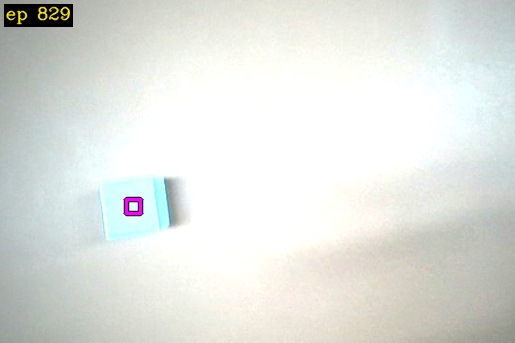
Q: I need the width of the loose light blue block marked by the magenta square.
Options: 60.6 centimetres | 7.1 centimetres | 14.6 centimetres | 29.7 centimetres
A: 7.1 centimetres
